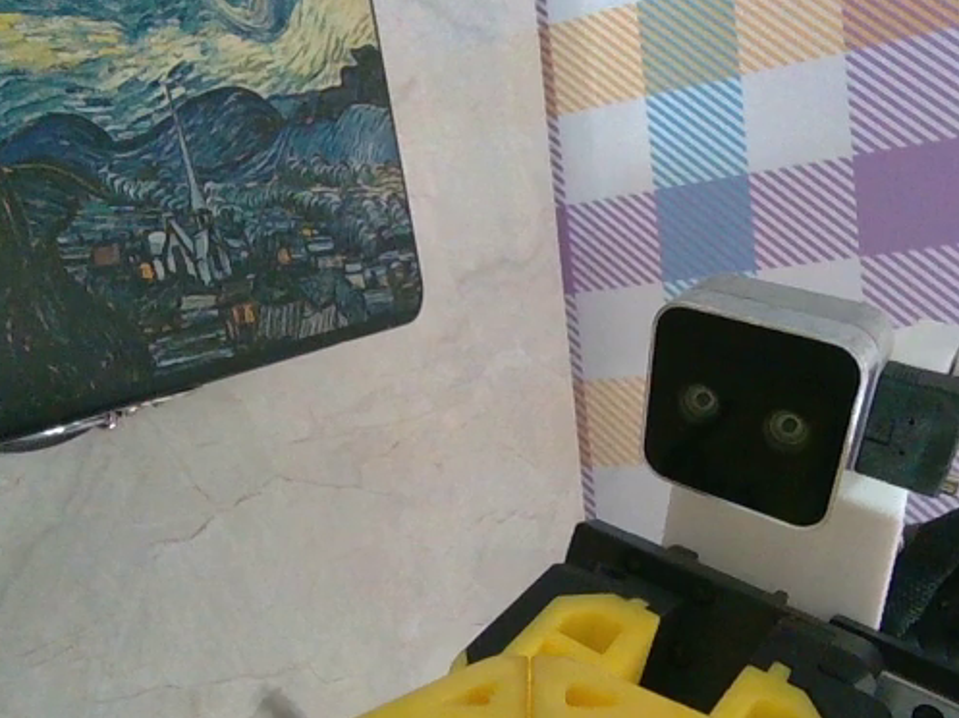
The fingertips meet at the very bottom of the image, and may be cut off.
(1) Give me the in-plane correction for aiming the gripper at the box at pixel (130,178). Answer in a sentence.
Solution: Along its own axes, the gripper should go toward the box at pixel (130,178) by 8.7 cm to the left and 4.6 cm up.
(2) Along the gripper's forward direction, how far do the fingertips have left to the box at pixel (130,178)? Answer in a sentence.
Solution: The gripper's remaining advance to be level with the box at pixel (130,178) is 10.3 cm.
